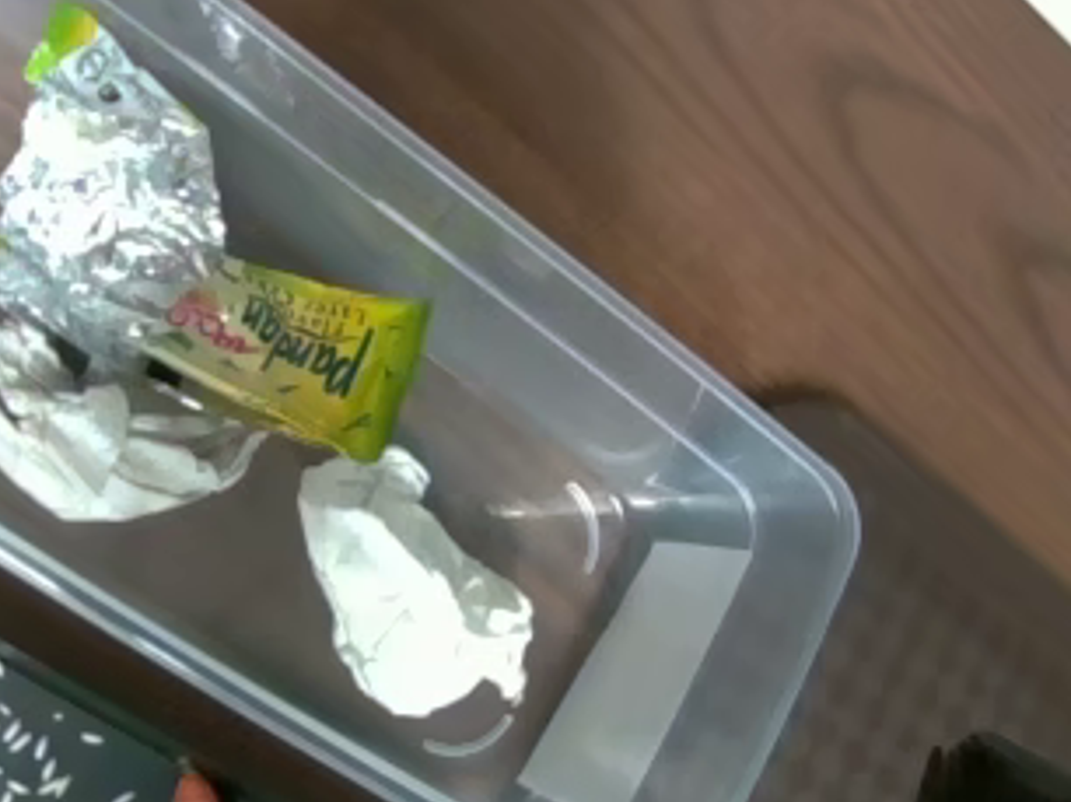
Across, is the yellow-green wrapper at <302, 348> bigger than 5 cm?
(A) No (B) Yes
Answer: B
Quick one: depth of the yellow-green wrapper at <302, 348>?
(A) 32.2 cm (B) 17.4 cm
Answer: A
